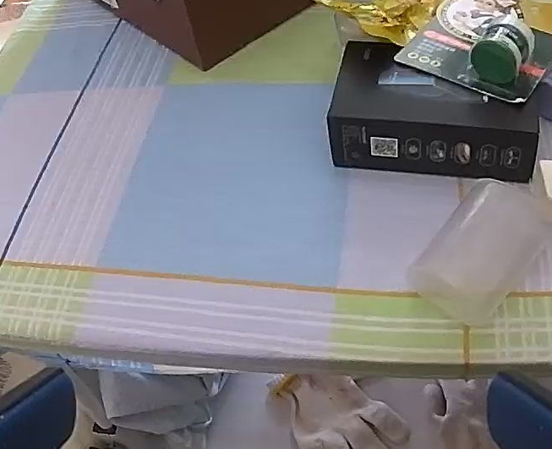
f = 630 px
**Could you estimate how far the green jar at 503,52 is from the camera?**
35.7cm

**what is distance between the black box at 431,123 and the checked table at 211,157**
15.8cm

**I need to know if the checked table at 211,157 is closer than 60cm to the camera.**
yes

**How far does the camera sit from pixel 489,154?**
37.1cm

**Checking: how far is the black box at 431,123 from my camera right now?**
36.4cm

